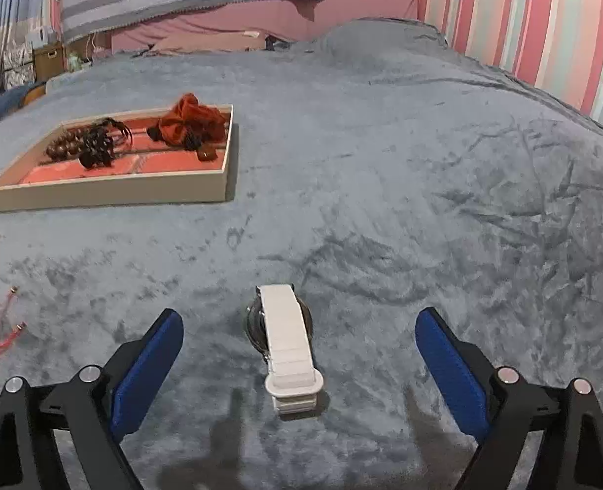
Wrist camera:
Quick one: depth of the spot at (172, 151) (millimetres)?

380

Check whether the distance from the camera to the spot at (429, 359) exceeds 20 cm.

No.

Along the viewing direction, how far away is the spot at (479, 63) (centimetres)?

95.0

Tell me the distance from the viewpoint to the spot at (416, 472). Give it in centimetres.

12.5

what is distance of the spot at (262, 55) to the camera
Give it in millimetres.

1155

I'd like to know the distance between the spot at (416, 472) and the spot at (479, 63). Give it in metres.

1.388

